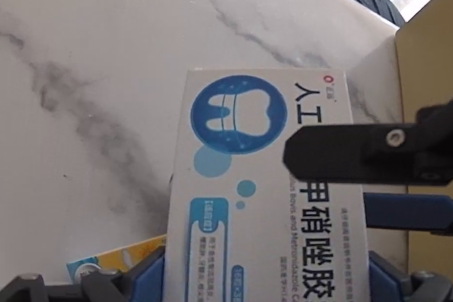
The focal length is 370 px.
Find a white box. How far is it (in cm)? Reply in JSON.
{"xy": [265, 265], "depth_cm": 13.5}
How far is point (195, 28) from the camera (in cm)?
26.9
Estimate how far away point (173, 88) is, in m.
0.241
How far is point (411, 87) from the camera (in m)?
0.345
